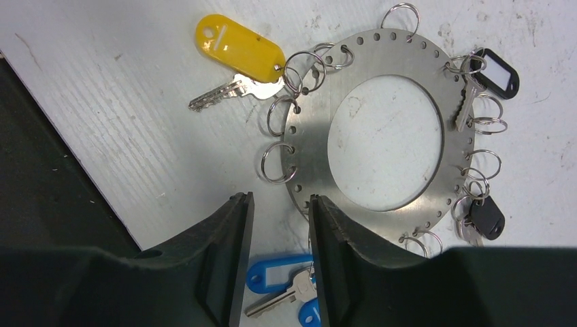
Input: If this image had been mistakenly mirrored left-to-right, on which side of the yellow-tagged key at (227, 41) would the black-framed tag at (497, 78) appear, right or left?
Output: left
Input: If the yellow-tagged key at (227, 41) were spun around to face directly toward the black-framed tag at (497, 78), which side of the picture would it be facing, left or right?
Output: right
